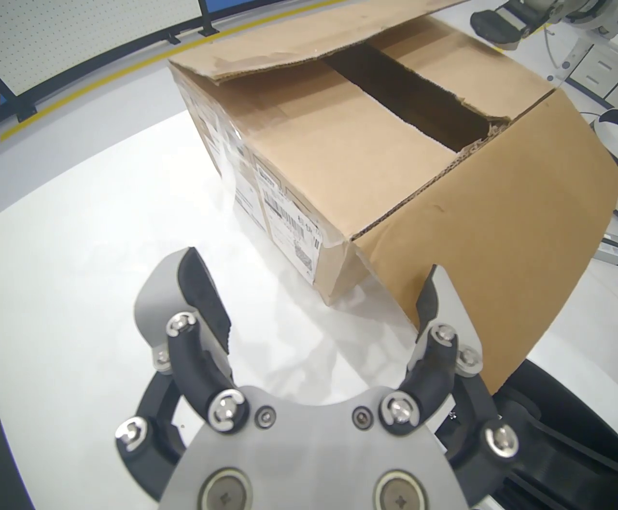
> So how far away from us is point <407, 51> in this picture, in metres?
0.220 m
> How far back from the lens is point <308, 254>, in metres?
0.207 m
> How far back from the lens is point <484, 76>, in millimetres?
202 mm
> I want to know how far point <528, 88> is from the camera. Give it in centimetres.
19.5 cm
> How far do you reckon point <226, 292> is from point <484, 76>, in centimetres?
34.9 cm
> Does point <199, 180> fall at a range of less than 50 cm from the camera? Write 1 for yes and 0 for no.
1
